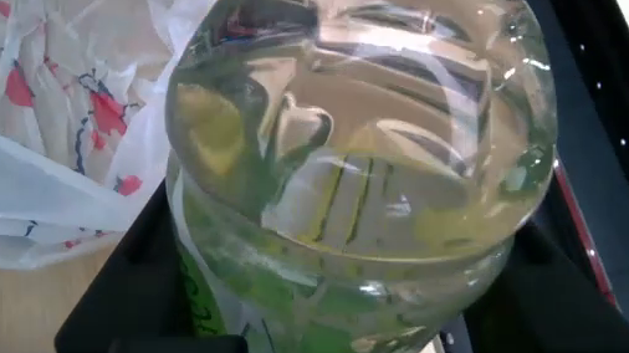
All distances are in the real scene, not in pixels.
Between point column 86, row 24 and point column 39, row 189, how far is it?
18.1cm
Depth reading at point column 111, row 126?
29.9cm
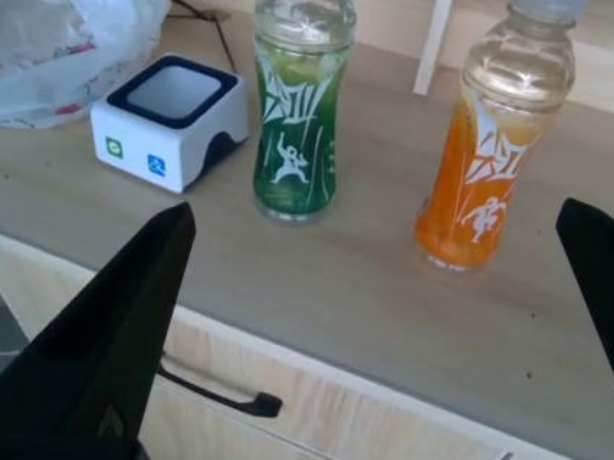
Between point column 59, row 378 and point column 232, row 296, how far is it?
28.7cm
Depth reading at point column 12, row 226?
39.4cm
